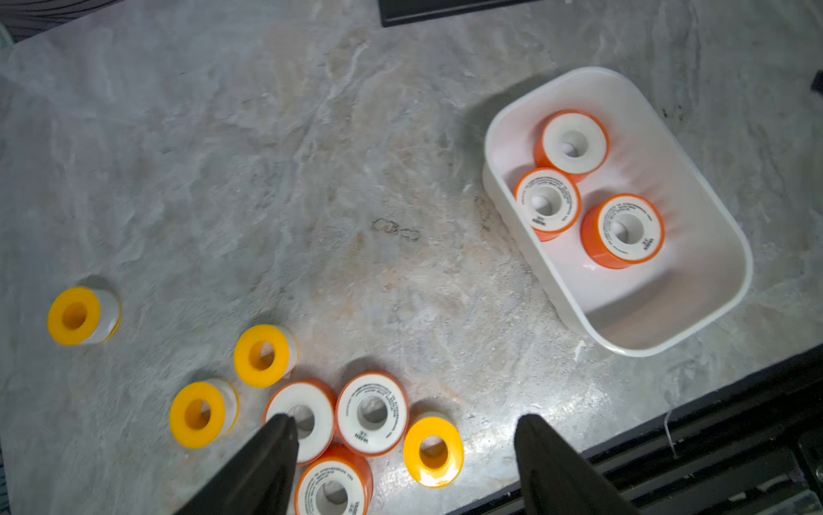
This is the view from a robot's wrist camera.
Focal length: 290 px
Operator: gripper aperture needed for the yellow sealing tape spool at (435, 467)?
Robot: approx. 58 millimetres
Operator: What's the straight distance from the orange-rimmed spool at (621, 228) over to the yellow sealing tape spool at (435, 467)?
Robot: approx. 309 millimetres
